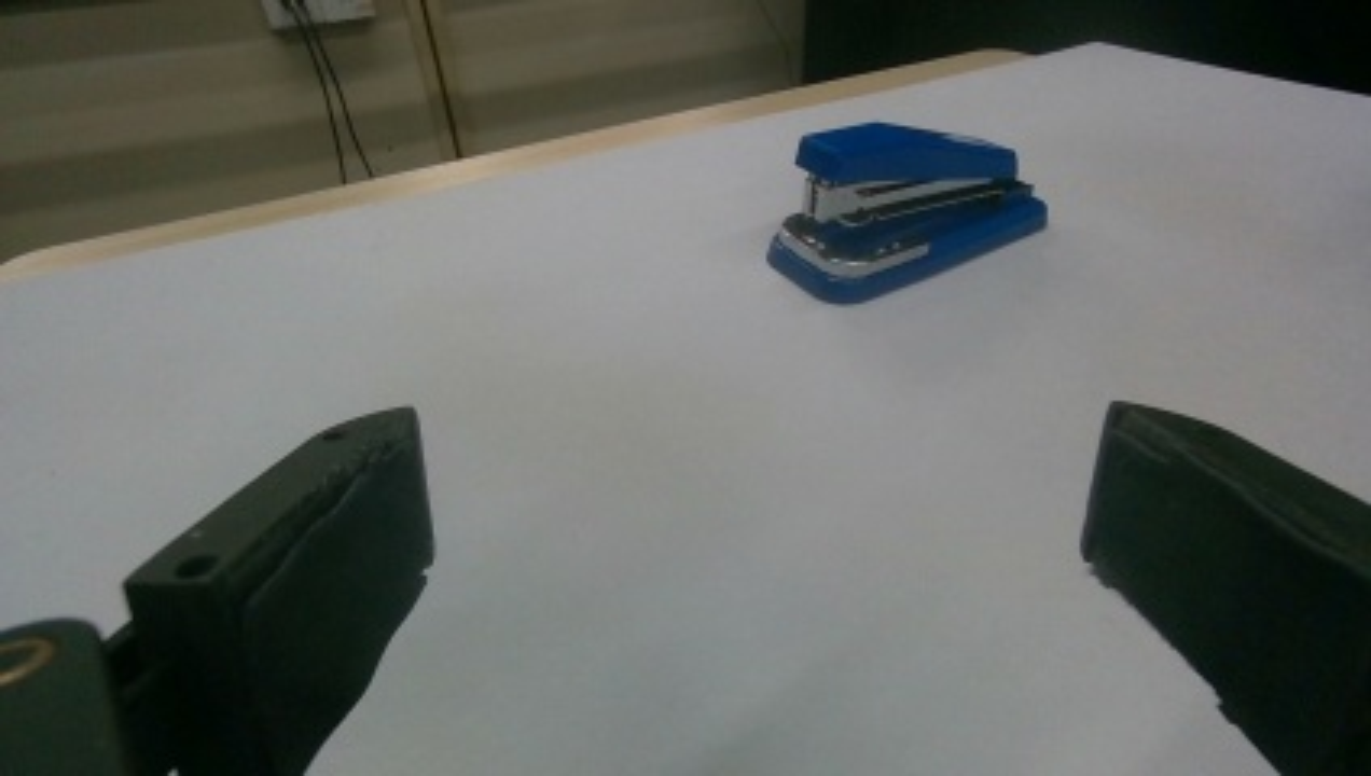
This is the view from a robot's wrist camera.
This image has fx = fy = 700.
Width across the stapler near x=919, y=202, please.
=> Around 6.6 cm across.
